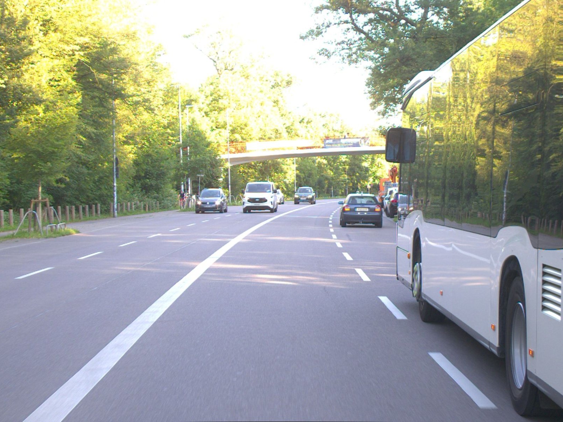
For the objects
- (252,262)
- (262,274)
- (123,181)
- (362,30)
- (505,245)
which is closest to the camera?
(505,245)

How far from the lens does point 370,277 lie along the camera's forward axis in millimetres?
21039

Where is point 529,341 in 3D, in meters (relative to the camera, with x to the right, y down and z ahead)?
(1.65, 0.86, 8.02)

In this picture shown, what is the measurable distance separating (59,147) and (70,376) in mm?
31260

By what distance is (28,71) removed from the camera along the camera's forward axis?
37708mm

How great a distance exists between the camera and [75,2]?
63488 millimetres

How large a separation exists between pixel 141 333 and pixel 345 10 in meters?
43.9

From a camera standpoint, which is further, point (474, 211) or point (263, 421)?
point (474, 211)

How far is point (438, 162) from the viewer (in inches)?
519

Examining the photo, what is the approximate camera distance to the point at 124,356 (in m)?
11.0

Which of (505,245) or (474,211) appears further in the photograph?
(474,211)

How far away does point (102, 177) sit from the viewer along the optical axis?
2762 inches

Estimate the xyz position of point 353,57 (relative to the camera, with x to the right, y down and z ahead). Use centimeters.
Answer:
(349, -741, 5839)

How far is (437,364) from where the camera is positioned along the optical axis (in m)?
10.7

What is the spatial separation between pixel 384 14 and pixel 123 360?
4637 cm

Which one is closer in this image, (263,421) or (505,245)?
(263,421)

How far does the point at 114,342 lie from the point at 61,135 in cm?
2916

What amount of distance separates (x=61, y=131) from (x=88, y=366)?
30.9m

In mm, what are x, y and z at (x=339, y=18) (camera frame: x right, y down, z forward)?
(2671, -8881, 55953)

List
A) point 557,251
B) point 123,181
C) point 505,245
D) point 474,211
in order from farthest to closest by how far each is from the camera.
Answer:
point 123,181, point 474,211, point 505,245, point 557,251

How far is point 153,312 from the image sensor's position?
1489 centimetres

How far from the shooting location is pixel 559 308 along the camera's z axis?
23.1 feet

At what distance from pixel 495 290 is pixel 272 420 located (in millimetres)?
2227
